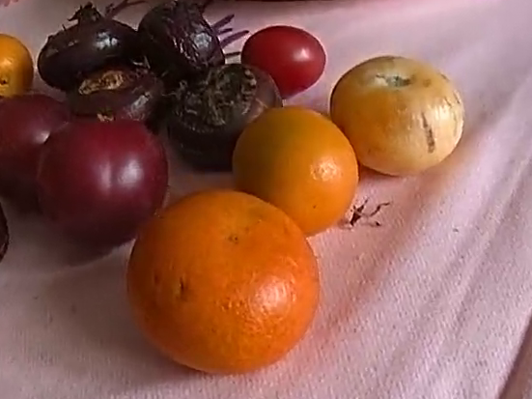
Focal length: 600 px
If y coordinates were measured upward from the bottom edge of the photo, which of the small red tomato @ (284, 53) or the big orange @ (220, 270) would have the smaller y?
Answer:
the big orange
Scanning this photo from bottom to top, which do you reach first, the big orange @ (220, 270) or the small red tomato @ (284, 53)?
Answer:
the big orange
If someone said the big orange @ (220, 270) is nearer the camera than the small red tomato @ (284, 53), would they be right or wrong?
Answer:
right
